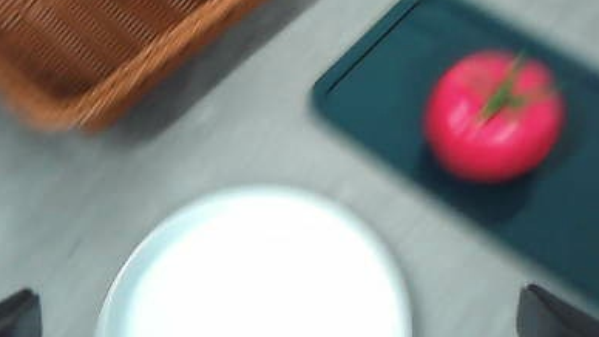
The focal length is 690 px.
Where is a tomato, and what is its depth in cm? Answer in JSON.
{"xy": [493, 116], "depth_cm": 42.3}
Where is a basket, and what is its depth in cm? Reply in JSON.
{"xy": [68, 51], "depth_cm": 55.5}
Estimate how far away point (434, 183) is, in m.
0.470
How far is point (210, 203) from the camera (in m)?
0.465
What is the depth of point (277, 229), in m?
0.463
